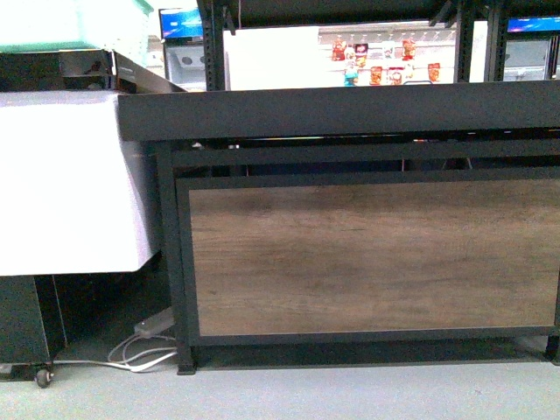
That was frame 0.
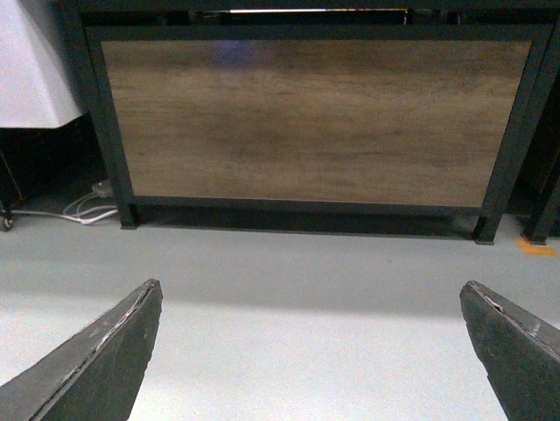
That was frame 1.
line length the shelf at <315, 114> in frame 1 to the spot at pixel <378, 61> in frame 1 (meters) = 0.18
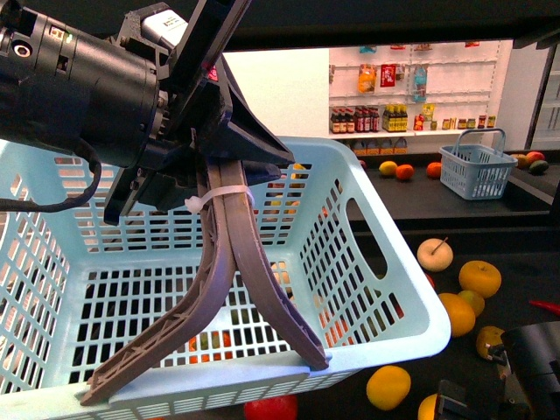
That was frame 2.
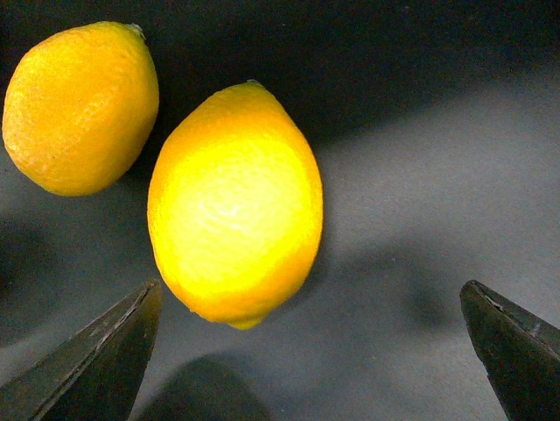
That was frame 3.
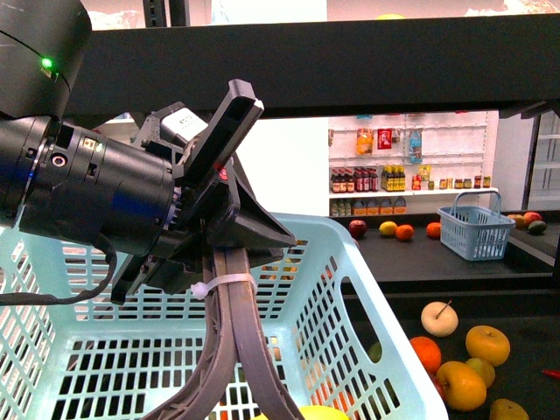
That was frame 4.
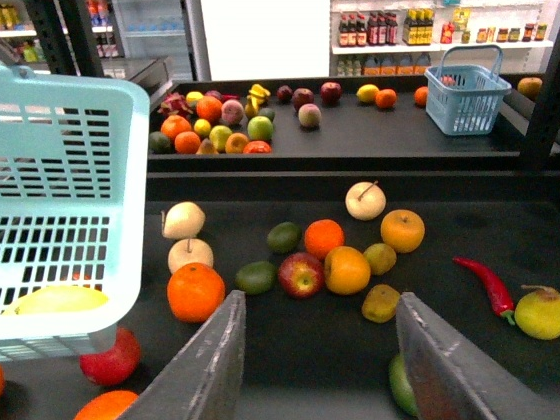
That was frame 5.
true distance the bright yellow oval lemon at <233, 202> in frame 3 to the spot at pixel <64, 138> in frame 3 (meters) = 0.08
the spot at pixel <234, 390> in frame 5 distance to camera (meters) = 0.09
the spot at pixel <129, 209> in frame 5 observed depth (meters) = 0.35
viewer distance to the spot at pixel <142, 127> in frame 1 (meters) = 0.90
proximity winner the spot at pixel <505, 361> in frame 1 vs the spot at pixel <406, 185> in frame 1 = spot at pixel <505, 361> in frame 1
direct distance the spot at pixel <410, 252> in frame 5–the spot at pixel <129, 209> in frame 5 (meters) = 0.64
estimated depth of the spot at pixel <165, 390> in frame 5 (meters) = 0.07
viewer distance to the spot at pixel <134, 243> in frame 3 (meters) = 0.18
